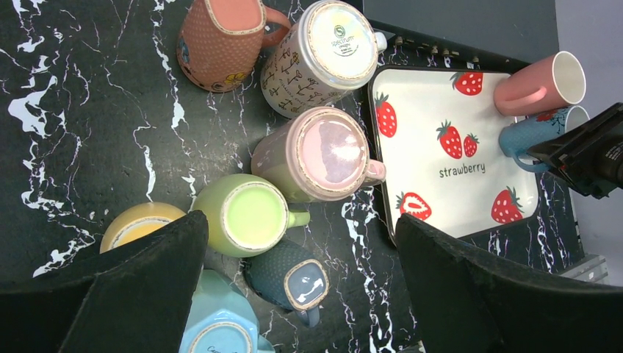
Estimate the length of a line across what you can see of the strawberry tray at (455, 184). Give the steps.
True size ≈ 26.5 cm
Opposite edges: (441, 69), (466, 235)
Apparent size = √((466 - 441)² + (235 - 69)²) = 168 px
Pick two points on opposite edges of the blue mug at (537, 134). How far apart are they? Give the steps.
True size ≈ 10.4 cm
Opposite edges: (515, 162), (558, 109)
Apparent size = √((558 - 515)² + (162 - 109)²) = 68 px
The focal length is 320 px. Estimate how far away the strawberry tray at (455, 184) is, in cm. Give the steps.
Depth = focal length · true size / apparent size = 320 · 26.5 / 168 = 50.5 cm
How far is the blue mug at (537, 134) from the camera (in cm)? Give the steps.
Depth = focal length · true size / apparent size = 320 · 10.4 / 68 = 48.9 cm
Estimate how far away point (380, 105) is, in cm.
44.5
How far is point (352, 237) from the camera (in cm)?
41.4
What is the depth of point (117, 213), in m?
0.305
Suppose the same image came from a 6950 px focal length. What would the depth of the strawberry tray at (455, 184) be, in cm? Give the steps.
Depth = focal length · true size / apparent size = 6950 · 26.5 / 168 = 1096.3 cm
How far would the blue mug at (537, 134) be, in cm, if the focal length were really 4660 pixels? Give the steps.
Depth = focal length · true size / apparent size = 4660 · 10.4 / 68 = 712.7 cm
